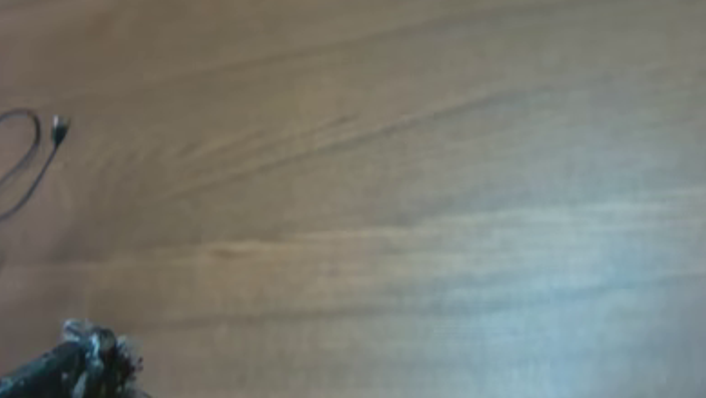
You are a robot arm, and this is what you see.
Which one is farther, camera-wise: pixel (182,213) or pixel (420,164)?
Answer:
Pixel (182,213).
Need depth of pixel (478,237) from the camera. Measure in inches.
Answer:
20.9 in.
Between pixel (616,8) and pixel (176,6), what's closest to the camera?
Answer:
Pixel (616,8).
